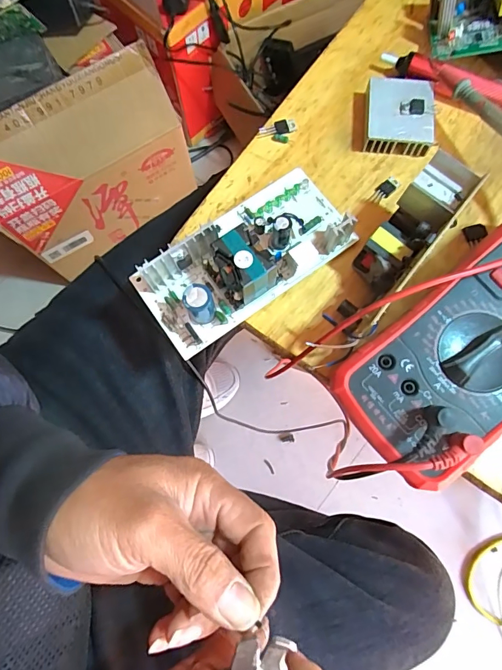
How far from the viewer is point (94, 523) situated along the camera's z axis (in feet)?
0.61

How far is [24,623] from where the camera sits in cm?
25.5

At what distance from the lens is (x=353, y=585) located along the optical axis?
38.8 centimetres

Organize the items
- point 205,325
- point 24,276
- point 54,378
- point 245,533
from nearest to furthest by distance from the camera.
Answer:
point 245,533
point 205,325
point 54,378
point 24,276

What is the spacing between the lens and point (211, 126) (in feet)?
3.02

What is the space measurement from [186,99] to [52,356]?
2.282 feet

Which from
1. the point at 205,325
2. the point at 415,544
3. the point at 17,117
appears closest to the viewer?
the point at 205,325

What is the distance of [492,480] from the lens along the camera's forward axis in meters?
0.26

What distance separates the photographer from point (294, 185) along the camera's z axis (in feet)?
0.98

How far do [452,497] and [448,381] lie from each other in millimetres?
648

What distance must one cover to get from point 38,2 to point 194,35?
257 millimetres

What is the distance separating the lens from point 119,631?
1.066ft

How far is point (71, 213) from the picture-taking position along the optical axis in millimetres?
666

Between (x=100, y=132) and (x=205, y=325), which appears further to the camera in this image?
(x=100, y=132)

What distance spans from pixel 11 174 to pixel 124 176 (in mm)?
158

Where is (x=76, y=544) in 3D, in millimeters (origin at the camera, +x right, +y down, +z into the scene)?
(-77, 93, 183)

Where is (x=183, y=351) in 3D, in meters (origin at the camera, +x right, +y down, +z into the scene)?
(-0.045, 0.011, 0.277)

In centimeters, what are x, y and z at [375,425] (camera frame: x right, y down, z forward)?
(7.0, 5.1, 23.3)

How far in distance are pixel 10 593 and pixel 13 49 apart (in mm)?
644

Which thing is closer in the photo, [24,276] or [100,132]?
[100,132]

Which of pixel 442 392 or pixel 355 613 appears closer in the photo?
pixel 442 392

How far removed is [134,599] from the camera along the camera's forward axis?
0.34m

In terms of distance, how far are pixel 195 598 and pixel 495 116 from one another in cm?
33.6
